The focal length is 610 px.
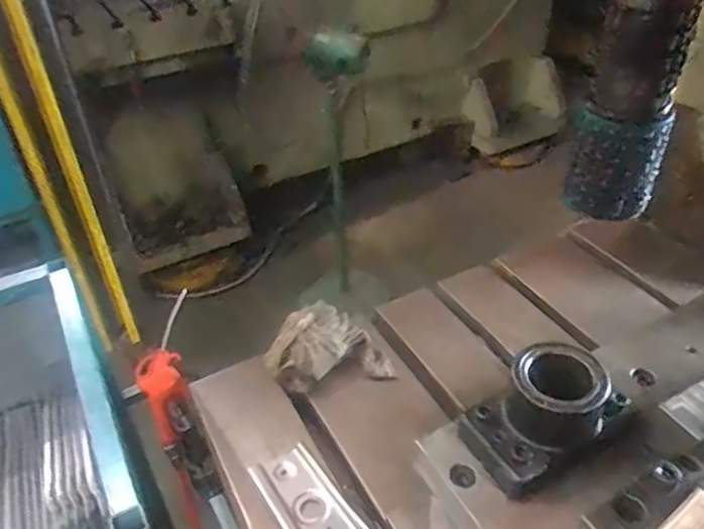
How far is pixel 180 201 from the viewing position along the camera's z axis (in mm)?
2754

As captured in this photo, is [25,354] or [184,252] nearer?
[25,354]

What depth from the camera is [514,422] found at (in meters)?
0.489

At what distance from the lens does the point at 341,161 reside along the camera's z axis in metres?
2.954

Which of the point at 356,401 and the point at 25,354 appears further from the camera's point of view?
the point at 25,354

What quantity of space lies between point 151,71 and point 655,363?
2333mm

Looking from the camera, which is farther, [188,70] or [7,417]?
[188,70]

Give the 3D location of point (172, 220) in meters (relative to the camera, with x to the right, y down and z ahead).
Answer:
(-0.801, -0.196, 2.726)

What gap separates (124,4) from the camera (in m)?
2.381

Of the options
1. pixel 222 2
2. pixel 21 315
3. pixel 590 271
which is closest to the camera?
pixel 590 271

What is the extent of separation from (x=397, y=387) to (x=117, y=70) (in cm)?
216.0

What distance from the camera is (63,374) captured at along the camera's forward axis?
131.5 centimetres

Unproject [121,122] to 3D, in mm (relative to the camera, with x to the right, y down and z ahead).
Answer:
(-969, -596, 2561)

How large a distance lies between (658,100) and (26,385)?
133.4 centimetres

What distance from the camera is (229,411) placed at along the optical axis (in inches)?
32.93

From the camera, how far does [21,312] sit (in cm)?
117.1

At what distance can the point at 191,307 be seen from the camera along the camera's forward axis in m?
2.796

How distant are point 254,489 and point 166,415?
8.82 inches

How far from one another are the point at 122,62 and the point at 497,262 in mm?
2017

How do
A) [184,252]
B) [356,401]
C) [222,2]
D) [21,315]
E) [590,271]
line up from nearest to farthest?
[356,401] < [590,271] < [21,315] < [222,2] < [184,252]

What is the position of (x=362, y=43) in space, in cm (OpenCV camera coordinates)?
(4.0, -82.3, 227.7)

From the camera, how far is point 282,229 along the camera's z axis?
2974mm

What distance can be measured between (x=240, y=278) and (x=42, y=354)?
168.7 cm
